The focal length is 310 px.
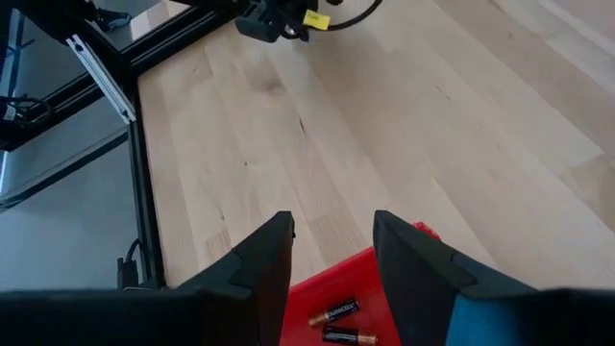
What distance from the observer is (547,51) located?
34.6 centimetres

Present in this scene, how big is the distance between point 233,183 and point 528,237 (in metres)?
0.32

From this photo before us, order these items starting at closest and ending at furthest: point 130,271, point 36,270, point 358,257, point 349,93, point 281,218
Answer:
point 281,218 < point 358,257 < point 130,271 < point 349,93 < point 36,270

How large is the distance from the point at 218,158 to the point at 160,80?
9.11 inches

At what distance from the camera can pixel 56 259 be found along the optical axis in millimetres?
1529

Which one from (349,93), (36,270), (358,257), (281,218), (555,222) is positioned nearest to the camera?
(281,218)

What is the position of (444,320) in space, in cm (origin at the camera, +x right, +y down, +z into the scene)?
(2.8, 3.0, 6.4)

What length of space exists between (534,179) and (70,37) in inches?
25.90

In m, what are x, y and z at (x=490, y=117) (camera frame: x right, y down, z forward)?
(0.199, -0.059, 0.335)

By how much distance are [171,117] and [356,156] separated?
0.31 meters

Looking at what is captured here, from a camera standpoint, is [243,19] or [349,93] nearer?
[243,19]

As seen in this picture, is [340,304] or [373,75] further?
[373,75]

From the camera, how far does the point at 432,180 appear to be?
326mm

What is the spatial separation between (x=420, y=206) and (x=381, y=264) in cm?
24.1

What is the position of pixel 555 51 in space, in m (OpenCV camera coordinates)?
(0.276, -0.134, 0.343)

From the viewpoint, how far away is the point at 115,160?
0.51 meters

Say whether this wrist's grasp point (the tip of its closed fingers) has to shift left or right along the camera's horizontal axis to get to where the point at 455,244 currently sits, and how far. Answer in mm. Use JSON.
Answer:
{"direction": "right", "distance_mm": 130}

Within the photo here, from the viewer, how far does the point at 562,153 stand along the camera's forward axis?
298 millimetres

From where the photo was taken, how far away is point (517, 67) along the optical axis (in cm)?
34.9

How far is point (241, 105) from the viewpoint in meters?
0.46

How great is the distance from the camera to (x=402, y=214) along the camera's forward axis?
0.32m

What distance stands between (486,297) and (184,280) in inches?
14.79

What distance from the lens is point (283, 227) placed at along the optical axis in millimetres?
88

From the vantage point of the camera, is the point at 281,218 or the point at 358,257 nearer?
the point at 281,218

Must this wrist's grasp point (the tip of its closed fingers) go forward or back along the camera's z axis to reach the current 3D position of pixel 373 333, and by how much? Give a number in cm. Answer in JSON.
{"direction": "forward", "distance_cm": 17.3}

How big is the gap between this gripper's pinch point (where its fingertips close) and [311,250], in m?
0.23

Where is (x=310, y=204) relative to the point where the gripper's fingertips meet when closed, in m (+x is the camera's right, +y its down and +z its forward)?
(-0.005, 0.017, 0.249)
